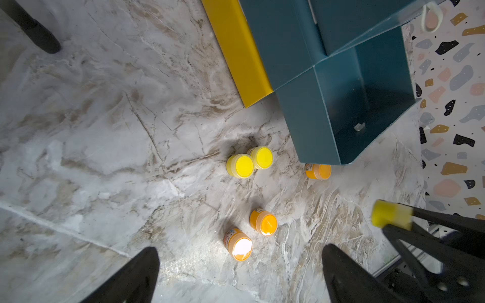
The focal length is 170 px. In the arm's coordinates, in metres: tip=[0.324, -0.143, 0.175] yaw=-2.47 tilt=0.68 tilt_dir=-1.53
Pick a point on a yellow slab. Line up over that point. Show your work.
Yellow slab: at (224, 10)
Where the gripper would land: (190, 203)
Error right in the picture ≈ 0.028 m
Error up in the picture ≈ 0.232 m
Picture right, in the arm's axes = (cos(yaw), sin(yaw)) = (cos(-2.47), sin(-2.47)) = (-0.783, -0.622)
Picture up, in the arm's axes = (-sin(yaw), cos(yaw)) = (0.622, -0.783)
Move = error right × picture right + error up × picture up = 0.028 × (-0.783, -0.622) + 0.232 × (0.622, -0.783) = (0.122, -0.199) m
Target = tip + move = (0.324, -0.143) + (0.122, -0.199) = (0.446, -0.342) m
Length of the move = √(0.122² + (-0.199)²) = 0.233 m
Lined up before moving (within 0.02 m)? 0.233 ≥ 0.02, so no
